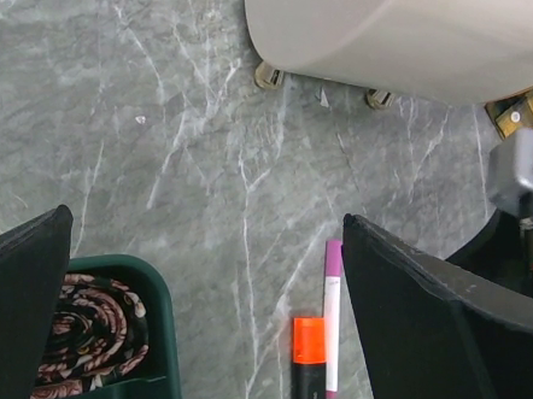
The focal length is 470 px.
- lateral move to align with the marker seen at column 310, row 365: right: 7 centimetres
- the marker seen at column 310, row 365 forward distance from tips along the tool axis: 3 centimetres
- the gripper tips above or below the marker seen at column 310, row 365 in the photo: above
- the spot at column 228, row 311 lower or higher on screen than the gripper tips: lower
